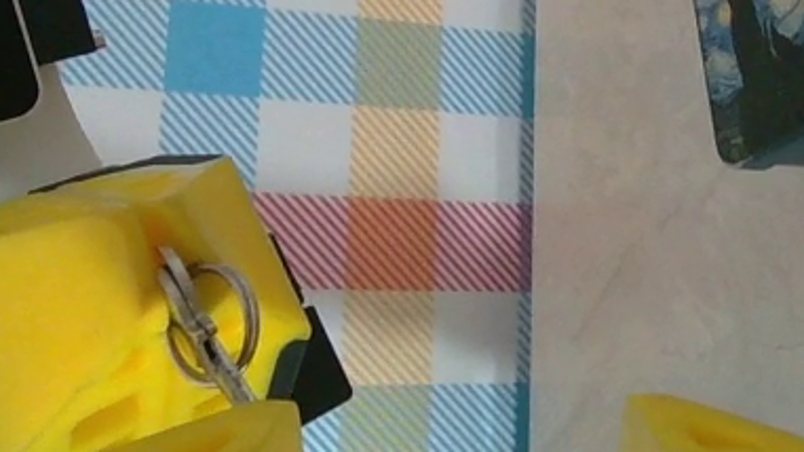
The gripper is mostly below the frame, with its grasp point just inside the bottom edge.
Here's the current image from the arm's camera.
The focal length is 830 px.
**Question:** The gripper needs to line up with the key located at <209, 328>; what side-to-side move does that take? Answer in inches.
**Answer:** 1.3 inches left

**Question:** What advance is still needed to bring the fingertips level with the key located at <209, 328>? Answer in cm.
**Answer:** 1.9 centimeters

